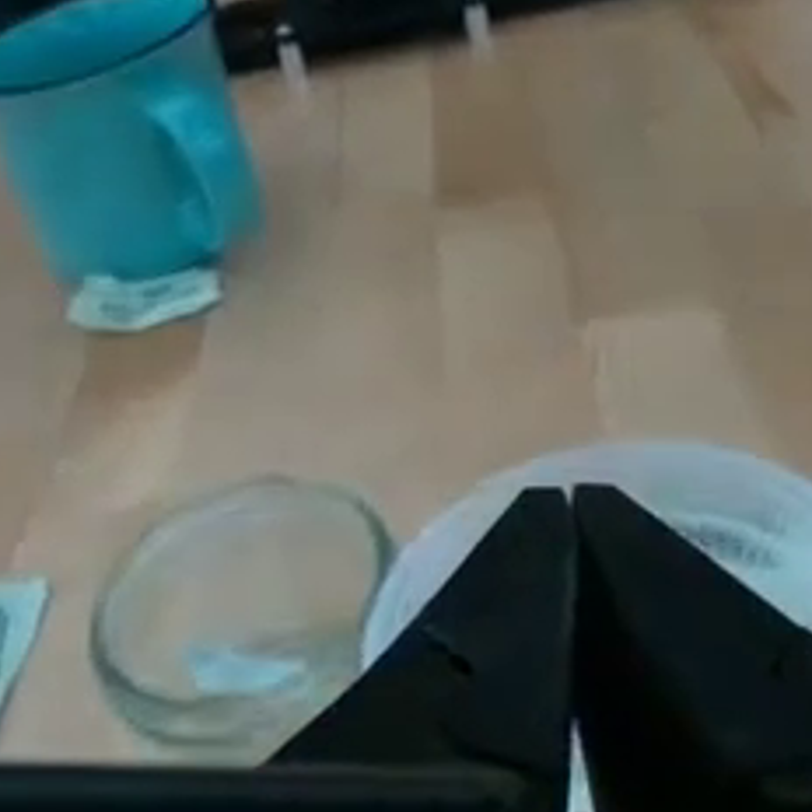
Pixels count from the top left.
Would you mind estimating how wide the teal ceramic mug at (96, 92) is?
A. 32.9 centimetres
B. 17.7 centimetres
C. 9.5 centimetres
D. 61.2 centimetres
C
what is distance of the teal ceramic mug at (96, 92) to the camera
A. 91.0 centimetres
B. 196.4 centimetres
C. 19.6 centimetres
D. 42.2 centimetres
D
